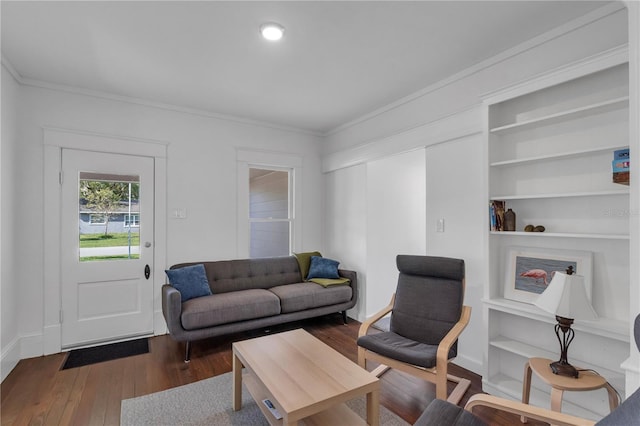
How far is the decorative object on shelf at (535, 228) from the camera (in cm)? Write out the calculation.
Endpoints: (524, 228), (545, 228)
Physical span ≈ 15.7 cm
Span in pixels = 545 - 524 = 21 px
Focal length ≈ 320 px
Distance = focal length · physical span / span in pixels = 320 · 15.7 / 21 = 239.2 cm
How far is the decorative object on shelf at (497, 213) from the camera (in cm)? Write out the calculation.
Endpoints: (496, 200), (496, 230)
Physical span ≈ 23.9 cm
Span in pixels = 230 - 200 = 30 px
Distance = focal length · physical span / span in pixels = 320 · 23.9 / 30 = 254.9 cm
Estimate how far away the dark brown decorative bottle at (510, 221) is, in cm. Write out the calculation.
Endpoints: (509, 208), (509, 231)
Physical span ≈ 17.7 cm
Span in pixels = 231 - 208 = 23 px
Distance = focal length · physical span / span in pixels = 320 · 17.7 / 23 = 246.3 cm
